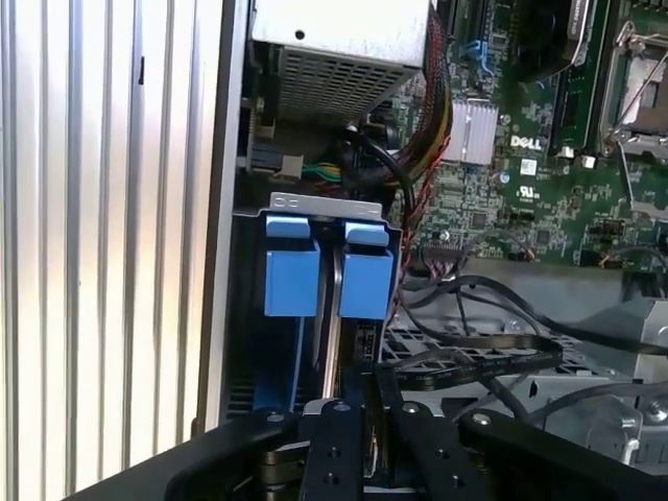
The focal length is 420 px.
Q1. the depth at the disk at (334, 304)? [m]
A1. About 0.171 metres.

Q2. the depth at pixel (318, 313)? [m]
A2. About 0.182 metres.

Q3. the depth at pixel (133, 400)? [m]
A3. About 0.308 metres.

